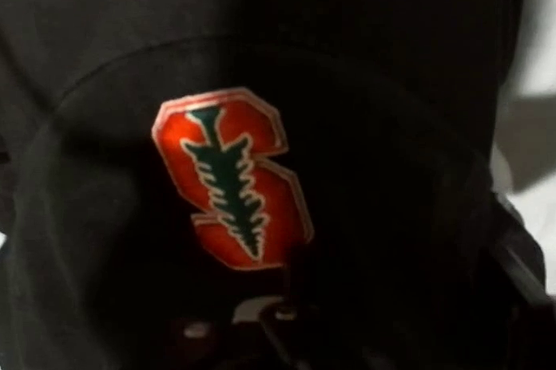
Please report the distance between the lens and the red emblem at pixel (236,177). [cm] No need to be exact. 14 cm.
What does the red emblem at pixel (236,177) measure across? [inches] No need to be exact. 1 in.
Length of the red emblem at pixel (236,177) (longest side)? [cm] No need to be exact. 5 cm.
